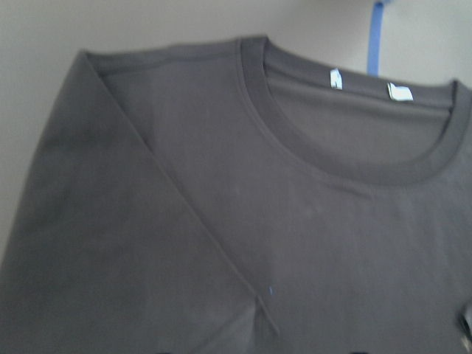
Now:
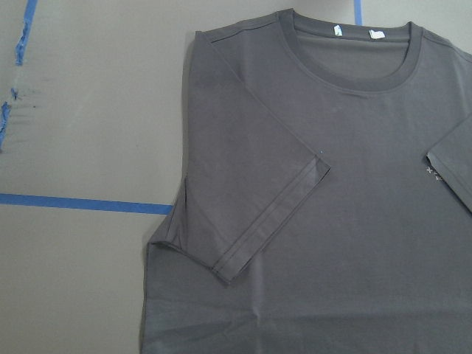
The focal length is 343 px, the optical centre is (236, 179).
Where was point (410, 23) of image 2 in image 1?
[455, 83]
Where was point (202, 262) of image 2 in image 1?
out of view
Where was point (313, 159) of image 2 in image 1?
[251, 307]
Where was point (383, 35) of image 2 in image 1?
[409, 96]
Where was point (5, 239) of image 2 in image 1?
out of view
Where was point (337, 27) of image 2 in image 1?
[335, 74]
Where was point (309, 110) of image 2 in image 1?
[262, 208]
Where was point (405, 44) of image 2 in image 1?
[445, 114]
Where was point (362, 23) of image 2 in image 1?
[378, 72]
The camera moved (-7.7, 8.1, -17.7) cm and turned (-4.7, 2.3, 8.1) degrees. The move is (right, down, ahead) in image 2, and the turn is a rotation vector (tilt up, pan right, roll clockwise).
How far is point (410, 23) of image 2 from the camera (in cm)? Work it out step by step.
Match in image 1: (455, 83)
Lens distortion: small
Corrected for the turn = (455, 83) rotated by (4.7, -2.3, -8.1) degrees = (425, 25)
Disparity in x = 425 − 410 = 15 px
Pixels from centre = 425 − 236 = 189 px
Depth = (focal length × move right − pixels from centre × move ahead) ÷ disparity = (343 × (-7.7) − 189 × (-17.7)) ÷ 15 = (-2641.1 − (-3345.3)) ÷ 15 = 704.2 ÷ 15 = 46.9 cm
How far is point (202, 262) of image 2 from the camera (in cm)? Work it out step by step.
Match in image 1: out of view, so can't triangulate
Depth by eye ≈ 34.1 cm
